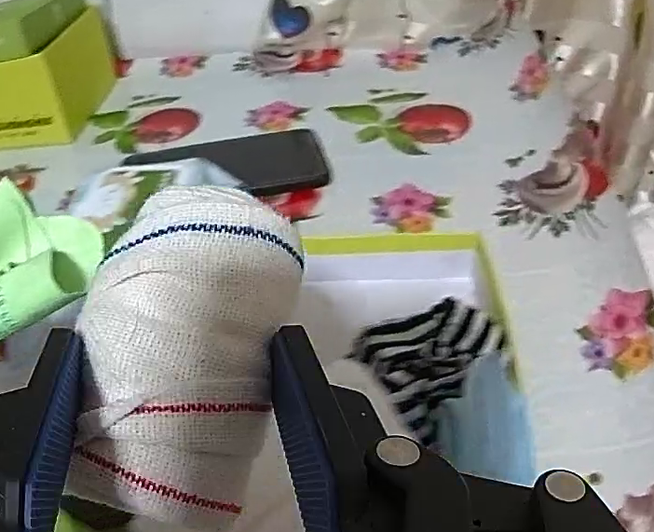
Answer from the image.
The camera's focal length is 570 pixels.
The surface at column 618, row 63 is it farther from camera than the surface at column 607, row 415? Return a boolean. true
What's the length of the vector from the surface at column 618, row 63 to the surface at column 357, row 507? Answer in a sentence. The 3D distance between the surface at column 618, row 63 and the surface at column 357, row 507 comes to 612 mm.
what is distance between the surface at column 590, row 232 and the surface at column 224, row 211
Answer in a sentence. The surface at column 224, row 211 lies at a distance from the surface at column 590, row 232 of about 288 mm.
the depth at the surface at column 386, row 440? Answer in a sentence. From the viewpoint of this photo, the surface at column 386, row 440 is 88 mm away.
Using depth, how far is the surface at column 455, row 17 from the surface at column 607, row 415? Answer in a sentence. A string stretched from the surface at column 455, row 17 to the surface at column 607, row 415 would measure 427 mm.
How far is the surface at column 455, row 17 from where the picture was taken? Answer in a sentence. Looking through the camera, the surface at column 455, row 17 is about 542 mm away.
